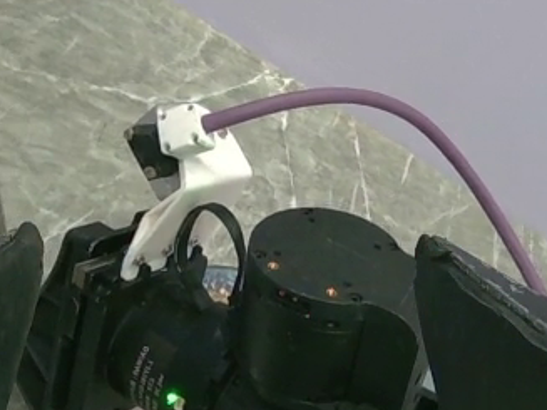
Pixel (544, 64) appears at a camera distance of 68.6 centimetres.
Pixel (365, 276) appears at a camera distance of 22.4 centimetres.
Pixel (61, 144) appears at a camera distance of 47.3 centimetres.
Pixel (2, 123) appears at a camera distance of 45.2 centimetres.
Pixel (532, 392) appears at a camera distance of 8.9 centimetres.
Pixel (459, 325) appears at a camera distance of 11.9 centimetres.
